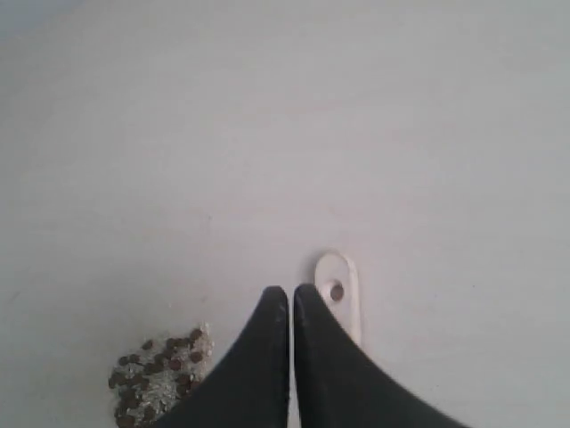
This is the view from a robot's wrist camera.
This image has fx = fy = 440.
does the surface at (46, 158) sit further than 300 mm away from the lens Yes
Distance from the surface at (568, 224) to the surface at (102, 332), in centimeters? ~34.9 cm
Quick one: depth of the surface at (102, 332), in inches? Estimated at 14.8 in.
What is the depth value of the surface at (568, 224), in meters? Estimated at 0.214 m.
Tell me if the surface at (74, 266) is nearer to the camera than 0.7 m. Yes
